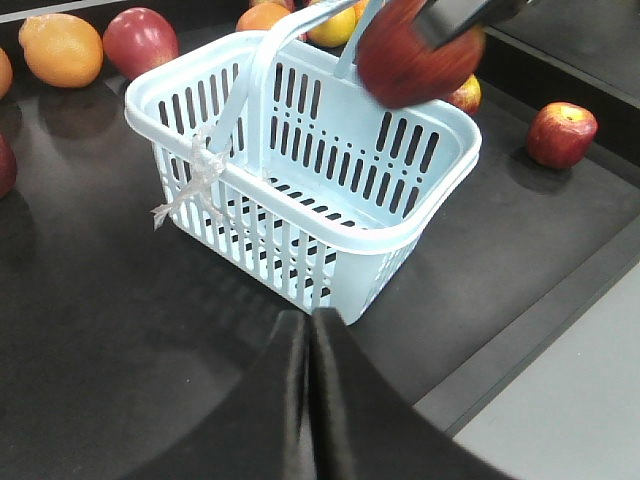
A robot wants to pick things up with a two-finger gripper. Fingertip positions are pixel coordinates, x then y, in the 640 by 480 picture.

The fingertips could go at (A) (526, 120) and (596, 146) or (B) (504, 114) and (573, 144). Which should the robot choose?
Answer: A

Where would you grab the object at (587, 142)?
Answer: [[523, 122], [596, 150]]

